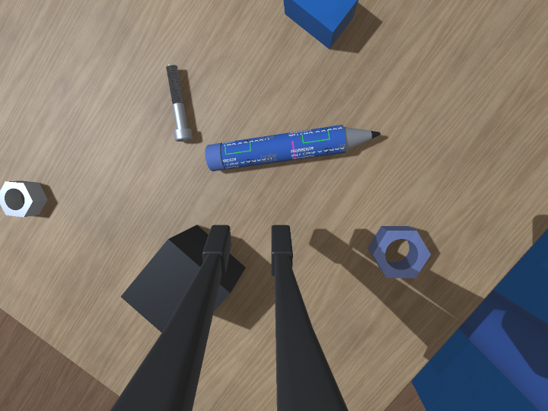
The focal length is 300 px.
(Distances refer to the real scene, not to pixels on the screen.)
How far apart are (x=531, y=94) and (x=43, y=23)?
1.129 feet

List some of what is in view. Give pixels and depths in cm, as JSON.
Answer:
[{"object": "block", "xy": [322, 17], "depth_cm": 18.1}, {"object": "marker", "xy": [285, 147], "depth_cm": 19.8}, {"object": "cube", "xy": [175, 277], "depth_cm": 18.3}, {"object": "nut", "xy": [409, 261], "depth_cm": 20.7}, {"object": "bolt", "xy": [178, 105], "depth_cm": 21.1}]

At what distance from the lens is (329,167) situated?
0.706 ft

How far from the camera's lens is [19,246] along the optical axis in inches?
9.69

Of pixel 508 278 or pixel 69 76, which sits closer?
pixel 69 76

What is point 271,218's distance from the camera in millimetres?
223

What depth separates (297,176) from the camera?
0.715 ft

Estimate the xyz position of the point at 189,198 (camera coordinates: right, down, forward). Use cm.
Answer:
(-6.3, -0.5, 22.8)

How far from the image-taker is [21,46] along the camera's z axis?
0.227 meters

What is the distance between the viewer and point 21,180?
240 millimetres

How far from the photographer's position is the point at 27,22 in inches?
8.85

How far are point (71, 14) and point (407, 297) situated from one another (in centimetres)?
31.9

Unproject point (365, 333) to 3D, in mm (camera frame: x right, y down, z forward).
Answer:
(68, 96, 226)

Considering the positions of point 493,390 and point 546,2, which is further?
point 493,390

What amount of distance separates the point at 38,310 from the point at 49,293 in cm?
1.9

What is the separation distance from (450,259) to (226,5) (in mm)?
236

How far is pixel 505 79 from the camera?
0.198 m

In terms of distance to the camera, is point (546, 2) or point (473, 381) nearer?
point (546, 2)
